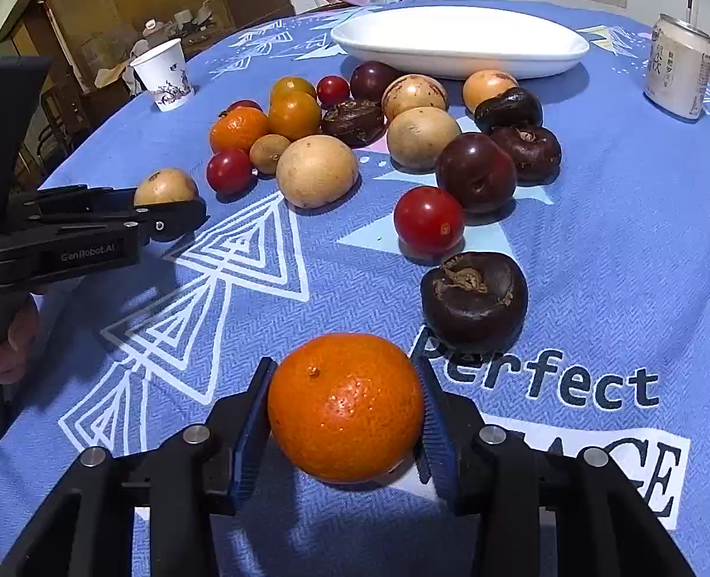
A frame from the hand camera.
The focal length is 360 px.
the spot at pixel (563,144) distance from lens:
19.4 centimeters
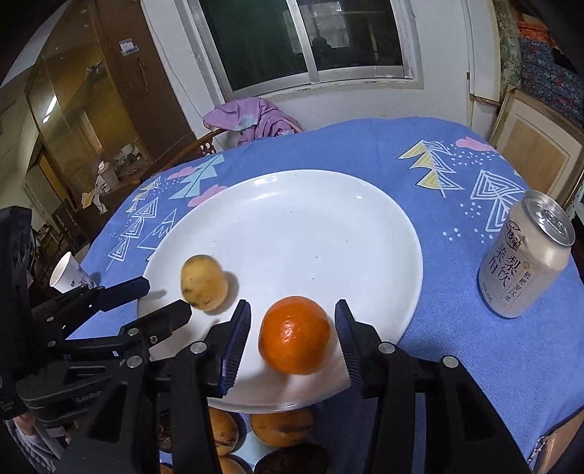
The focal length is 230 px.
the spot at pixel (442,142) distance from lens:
27.8 centimeters
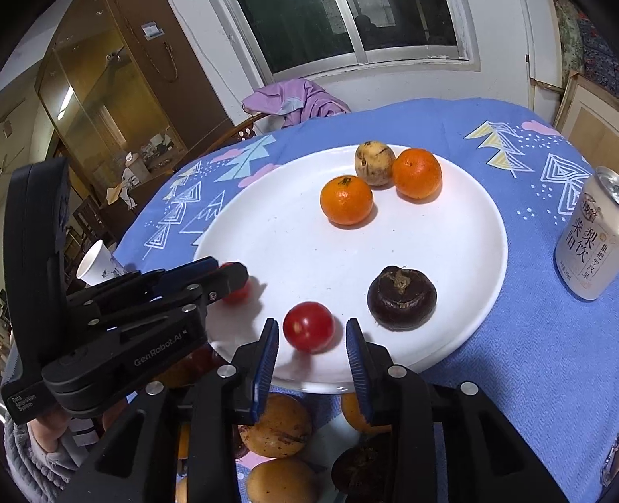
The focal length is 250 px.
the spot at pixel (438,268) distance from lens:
16.2 centimeters
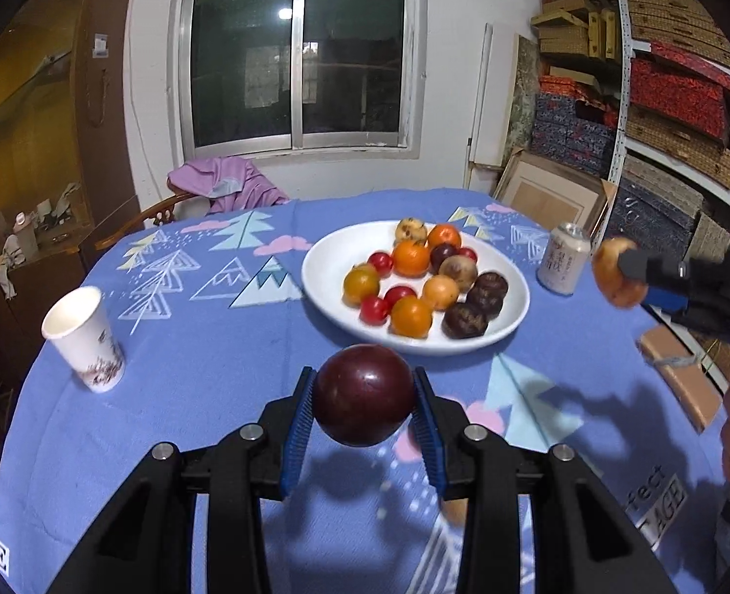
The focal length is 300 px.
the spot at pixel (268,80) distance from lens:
108.7 centimeters
